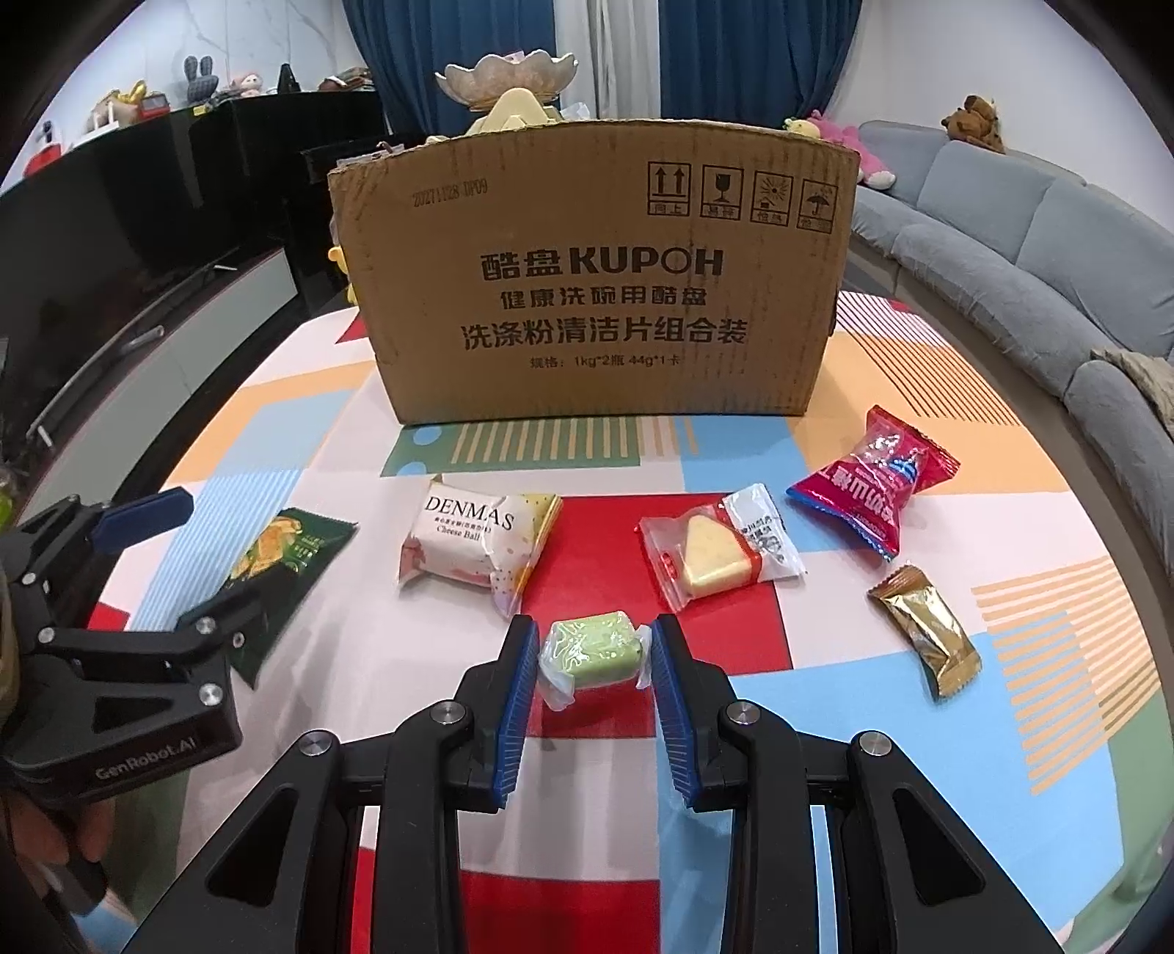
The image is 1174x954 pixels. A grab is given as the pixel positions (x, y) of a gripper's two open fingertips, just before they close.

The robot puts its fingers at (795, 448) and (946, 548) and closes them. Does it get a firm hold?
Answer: No

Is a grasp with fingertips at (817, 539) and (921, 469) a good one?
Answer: Yes

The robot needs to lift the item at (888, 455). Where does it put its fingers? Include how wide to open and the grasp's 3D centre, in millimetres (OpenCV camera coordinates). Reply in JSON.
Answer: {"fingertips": [[831, 454], [914, 531]], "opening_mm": 57, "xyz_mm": [130, -7, 182]}

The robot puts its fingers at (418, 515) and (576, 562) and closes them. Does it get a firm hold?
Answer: Yes

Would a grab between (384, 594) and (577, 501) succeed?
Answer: Yes

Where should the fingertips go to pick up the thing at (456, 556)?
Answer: [[402, 529], [578, 577]]

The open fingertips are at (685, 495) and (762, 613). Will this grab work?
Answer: Yes

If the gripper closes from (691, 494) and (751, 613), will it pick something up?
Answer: Yes

